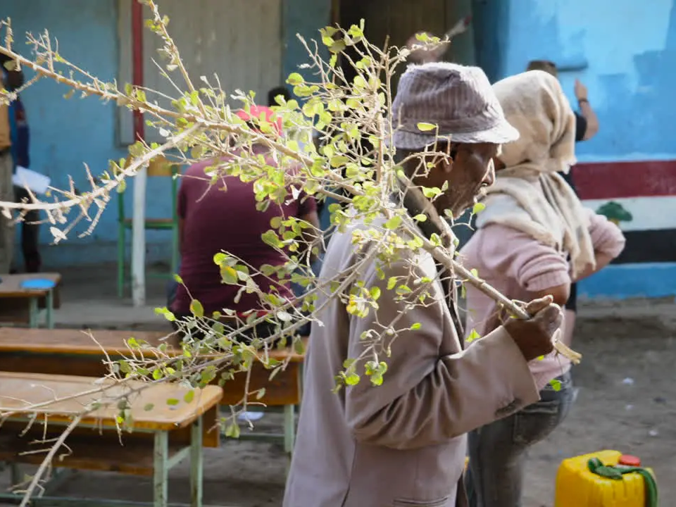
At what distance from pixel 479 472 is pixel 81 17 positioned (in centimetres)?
652

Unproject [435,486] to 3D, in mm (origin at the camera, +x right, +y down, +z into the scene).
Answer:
(202, 482, 1937)

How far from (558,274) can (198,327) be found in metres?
1.23

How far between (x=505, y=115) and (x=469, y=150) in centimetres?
84

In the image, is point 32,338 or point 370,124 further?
point 32,338

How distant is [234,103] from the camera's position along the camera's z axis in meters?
7.40

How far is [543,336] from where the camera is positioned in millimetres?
1791

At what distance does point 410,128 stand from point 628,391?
4817 millimetres

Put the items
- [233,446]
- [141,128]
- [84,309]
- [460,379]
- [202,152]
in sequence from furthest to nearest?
[141,128] → [84,309] → [233,446] → [460,379] → [202,152]

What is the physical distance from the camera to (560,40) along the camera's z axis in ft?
22.4

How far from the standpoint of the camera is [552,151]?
278cm

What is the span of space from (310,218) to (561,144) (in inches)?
73.9

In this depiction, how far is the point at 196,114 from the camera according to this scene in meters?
1.35

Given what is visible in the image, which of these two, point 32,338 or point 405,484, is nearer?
point 405,484

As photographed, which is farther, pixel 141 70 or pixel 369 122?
pixel 141 70

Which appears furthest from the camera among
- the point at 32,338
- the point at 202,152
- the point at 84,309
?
the point at 84,309

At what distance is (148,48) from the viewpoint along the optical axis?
26.6 feet

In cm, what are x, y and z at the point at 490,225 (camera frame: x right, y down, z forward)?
(43, -8, 263)

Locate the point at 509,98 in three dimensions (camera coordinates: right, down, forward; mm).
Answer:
(495, -448, 2700)

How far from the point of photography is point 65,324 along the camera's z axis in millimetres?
6291

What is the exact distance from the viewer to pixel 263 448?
5.26 m

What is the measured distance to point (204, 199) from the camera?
389cm

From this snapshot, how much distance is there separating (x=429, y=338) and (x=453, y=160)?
393 millimetres
